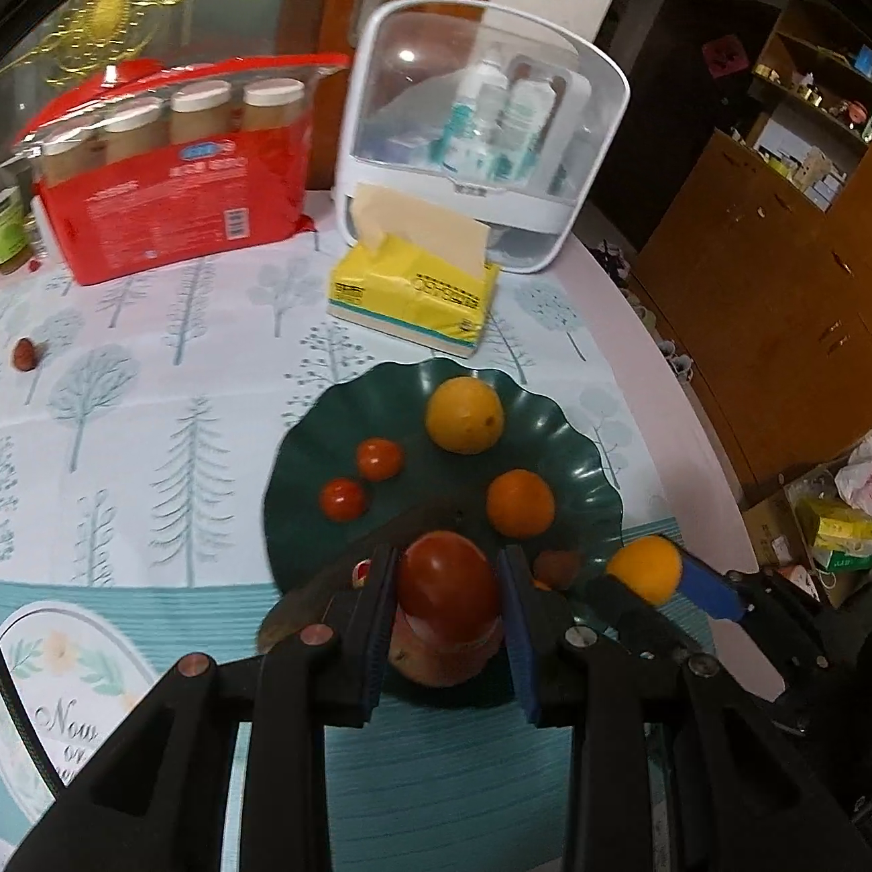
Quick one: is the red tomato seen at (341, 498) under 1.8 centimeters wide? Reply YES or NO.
NO

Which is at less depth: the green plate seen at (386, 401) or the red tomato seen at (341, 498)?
red tomato

